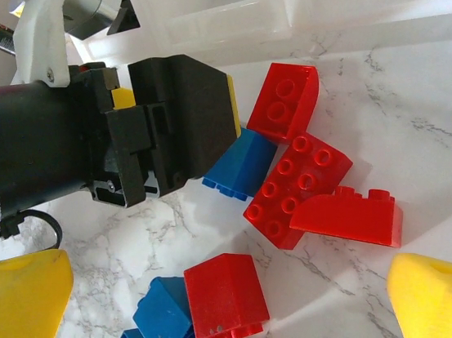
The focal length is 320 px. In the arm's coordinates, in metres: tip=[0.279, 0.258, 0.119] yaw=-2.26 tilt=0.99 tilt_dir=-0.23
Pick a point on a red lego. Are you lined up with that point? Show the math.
Red lego: pixel (229, 309)
Where the gripper would land if lowered vertically: (339, 277)
Error right in the image ≈ -0.051 m
Error up in the image ≈ -0.016 m
Image right, in the arm's axes = (cos(yaw), sin(yaw)) = (cos(-2.26), sin(-2.26)) = (-0.636, -0.772)
Image up, in the arm's axes = (-sin(yaw), cos(yaw)) = (0.772, -0.636)
Move = error right * image right + error up * image up = -0.051 * (-0.636, -0.772) + (-0.016) * (0.772, -0.636) = (0.020, 0.050) m
New position = tip + move = (0.279, 0.258) + (0.020, 0.050) = (0.299, 0.308) m
Length of the move = sqrt(0.020^2 + 0.050^2) = 0.054 m
Lined up (within 0.02 m)? 0.054 >= 0.02, so no
